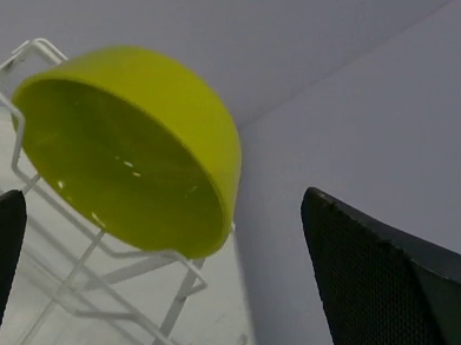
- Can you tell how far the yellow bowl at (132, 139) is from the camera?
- 245 millimetres
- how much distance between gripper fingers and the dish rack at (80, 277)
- 355 millimetres
